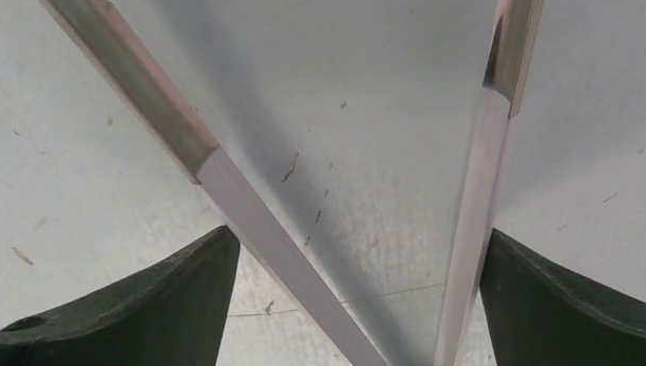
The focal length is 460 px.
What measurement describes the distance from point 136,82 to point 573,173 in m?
0.135

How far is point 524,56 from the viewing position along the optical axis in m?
0.122

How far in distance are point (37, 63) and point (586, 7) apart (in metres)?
0.150

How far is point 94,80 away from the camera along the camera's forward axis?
0.133 meters

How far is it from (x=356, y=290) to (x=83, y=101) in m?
0.108

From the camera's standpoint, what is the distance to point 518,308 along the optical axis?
10.7 centimetres

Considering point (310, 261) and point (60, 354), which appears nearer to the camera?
point (60, 354)

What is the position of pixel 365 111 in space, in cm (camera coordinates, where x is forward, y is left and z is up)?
(13.3, -1.3, 2.1)

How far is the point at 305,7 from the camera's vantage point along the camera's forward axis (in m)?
0.119

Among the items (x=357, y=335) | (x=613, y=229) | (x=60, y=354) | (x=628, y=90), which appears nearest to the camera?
(x=60, y=354)

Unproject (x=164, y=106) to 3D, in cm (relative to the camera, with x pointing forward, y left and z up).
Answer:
(13.4, 4.5, 2.2)

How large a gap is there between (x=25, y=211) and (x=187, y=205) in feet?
0.176

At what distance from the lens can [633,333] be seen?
0.064 meters

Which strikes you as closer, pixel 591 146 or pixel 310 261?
pixel 591 146

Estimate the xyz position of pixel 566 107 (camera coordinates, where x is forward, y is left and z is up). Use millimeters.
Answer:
(129, -72, 22)

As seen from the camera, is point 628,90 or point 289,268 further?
point 289,268

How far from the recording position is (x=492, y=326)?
0.421ft

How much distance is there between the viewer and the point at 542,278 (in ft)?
0.312

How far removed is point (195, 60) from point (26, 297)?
118 mm

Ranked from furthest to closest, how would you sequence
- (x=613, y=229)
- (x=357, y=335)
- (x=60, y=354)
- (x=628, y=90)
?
(x=357, y=335)
(x=613, y=229)
(x=628, y=90)
(x=60, y=354)

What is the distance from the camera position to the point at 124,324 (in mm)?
81

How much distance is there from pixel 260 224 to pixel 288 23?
65 millimetres

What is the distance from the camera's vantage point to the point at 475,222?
151 mm
